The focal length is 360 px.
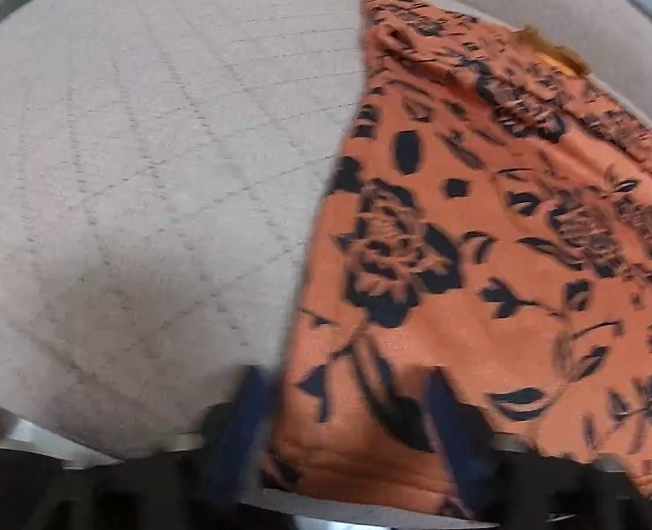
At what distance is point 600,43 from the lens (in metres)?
0.458

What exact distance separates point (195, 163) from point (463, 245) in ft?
0.420

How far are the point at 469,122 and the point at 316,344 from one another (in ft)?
0.599

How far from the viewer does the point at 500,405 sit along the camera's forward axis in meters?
0.124

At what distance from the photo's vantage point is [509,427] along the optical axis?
0.395 feet

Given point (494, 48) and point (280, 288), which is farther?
point (494, 48)

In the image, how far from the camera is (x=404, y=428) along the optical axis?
0.379 ft

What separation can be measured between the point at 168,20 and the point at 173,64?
0.314ft

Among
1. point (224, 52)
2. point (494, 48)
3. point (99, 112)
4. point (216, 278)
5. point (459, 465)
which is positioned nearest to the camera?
point (459, 465)

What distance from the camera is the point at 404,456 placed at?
11.1cm

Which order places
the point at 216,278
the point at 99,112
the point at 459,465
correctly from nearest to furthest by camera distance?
1. the point at 459,465
2. the point at 216,278
3. the point at 99,112

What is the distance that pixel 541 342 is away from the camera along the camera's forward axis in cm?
13.8

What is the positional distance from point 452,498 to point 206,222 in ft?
0.474

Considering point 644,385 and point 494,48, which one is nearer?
point 644,385

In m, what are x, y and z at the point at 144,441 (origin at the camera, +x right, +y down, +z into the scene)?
(-0.061, 0.057, 0.098)

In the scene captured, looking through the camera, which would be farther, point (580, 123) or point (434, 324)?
point (580, 123)

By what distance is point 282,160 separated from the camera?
165mm

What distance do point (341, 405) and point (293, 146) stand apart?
0.122 m

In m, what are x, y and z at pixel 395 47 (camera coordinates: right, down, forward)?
(0.049, -0.163, 0.229)

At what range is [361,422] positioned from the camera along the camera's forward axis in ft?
0.372

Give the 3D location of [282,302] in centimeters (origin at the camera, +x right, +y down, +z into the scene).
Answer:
(-1.6, 1.4, 13.2)

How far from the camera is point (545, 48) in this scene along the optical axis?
0.356 meters

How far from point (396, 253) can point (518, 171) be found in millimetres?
119
